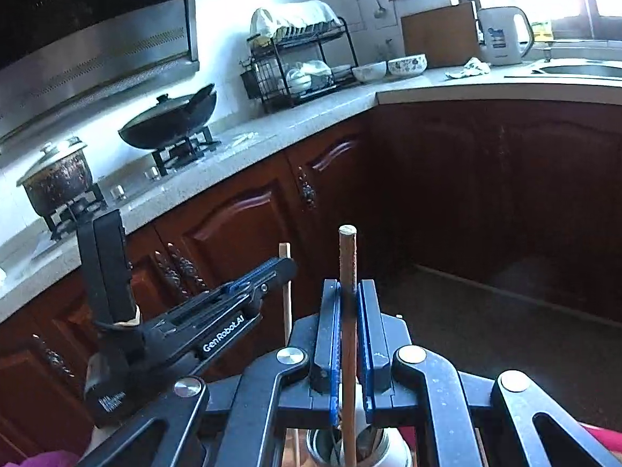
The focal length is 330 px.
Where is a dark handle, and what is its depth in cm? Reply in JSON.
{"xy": [309, 194], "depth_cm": 94.9}
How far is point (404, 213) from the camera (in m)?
1.230
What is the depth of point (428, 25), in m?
1.301
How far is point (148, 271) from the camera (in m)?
0.663
